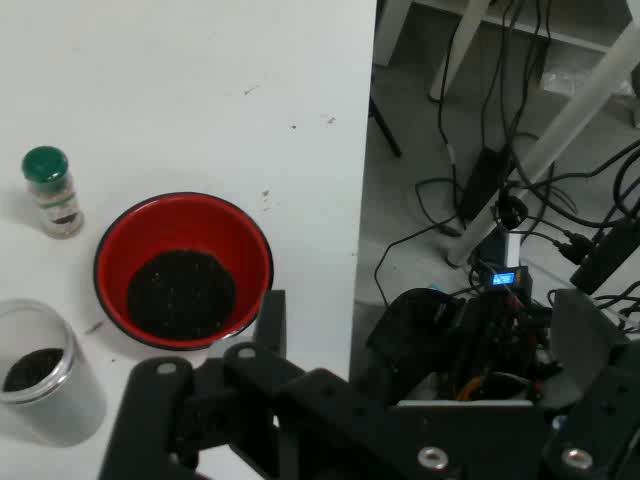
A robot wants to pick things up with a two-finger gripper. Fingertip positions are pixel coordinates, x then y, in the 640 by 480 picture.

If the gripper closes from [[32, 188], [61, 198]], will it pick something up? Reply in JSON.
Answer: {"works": false, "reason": "finger_hits_object"}

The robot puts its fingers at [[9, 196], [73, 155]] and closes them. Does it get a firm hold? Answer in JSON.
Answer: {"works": true}

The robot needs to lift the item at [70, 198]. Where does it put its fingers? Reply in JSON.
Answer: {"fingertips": [[15, 193], [85, 172]]}

